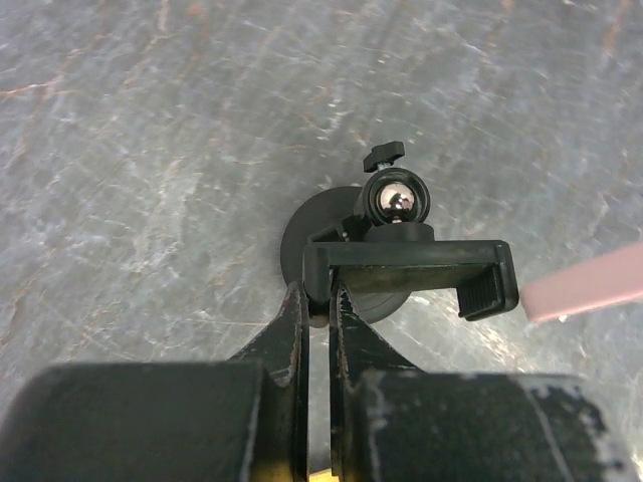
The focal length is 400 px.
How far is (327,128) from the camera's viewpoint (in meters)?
0.338

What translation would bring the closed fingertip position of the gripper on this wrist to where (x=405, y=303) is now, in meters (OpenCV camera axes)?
(0.065, 0.031, 0.172)

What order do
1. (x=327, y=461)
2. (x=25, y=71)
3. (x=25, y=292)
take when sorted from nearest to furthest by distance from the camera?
(x=327, y=461) < (x=25, y=292) < (x=25, y=71)

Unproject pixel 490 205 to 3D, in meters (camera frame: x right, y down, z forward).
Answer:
(0.139, -0.031, 0.334)

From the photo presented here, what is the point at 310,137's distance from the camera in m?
0.337

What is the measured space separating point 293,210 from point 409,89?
0.148 m

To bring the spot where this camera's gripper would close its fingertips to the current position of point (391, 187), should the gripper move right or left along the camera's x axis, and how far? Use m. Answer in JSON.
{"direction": "right", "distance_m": 0.027}

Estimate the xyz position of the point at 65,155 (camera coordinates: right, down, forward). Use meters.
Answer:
(-0.220, -0.073, 0.328)

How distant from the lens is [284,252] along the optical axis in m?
0.316

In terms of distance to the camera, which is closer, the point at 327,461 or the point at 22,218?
the point at 327,461

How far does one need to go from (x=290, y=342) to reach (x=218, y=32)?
34.2cm

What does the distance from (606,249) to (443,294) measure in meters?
0.147

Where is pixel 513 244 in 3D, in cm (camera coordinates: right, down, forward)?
(15.7, 0.2, 33.0)

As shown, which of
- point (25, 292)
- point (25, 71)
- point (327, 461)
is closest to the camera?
point (327, 461)

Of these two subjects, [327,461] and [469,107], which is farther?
[469,107]

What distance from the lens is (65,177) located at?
1.068ft

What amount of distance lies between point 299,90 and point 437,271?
258 mm

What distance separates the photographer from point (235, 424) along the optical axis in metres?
0.035

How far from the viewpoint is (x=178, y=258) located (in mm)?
320

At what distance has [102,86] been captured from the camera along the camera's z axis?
0.336m

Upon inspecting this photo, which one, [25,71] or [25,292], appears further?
[25,71]

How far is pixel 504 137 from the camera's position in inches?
13.47

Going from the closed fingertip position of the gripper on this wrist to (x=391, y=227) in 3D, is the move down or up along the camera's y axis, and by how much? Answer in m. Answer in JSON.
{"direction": "up", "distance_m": 0.024}

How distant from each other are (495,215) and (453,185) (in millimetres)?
44

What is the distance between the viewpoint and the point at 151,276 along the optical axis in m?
0.318

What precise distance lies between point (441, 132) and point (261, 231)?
177mm

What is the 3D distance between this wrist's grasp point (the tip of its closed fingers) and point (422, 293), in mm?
192
